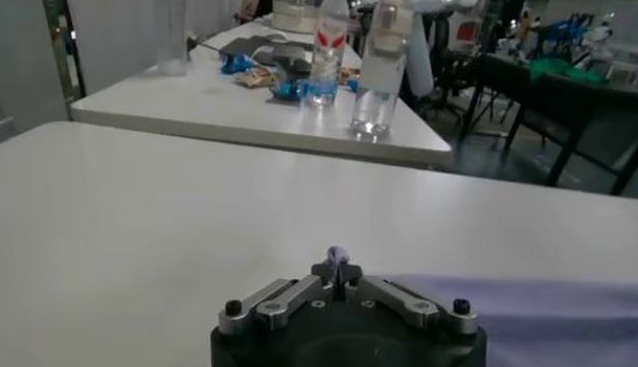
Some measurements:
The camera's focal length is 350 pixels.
Input: How far is the lavender shirt at (524, 307) from where the picture was taken? I need it in cm. No need to be exact.
Output: Approximately 26 cm.
Input: Which is the far one, pixel (84, 352) or pixel (445, 138)?
Output: Pixel (445, 138).
Input: So how far away from us is pixel (451, 271) in this picture? I need it in cm. No need to be exact.
Output: Approximately 29 cm.
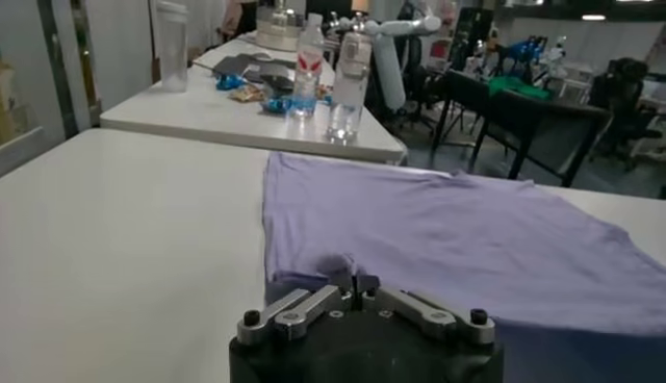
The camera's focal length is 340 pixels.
Input: How far is pixel (169, 218) from where the picture was taken? I need it in cm. No need to be exact.
Output: Approximately 38 cm.
Input: Which is the far one, pixel (543, 174) or the fabric at (468, 239)?
Output: Pixel (543, 174).
Input: So how far away from us is pixel (226, 348) in this picture? I need it in cm. No need to be exact.
Output: Approximately 25 cm.
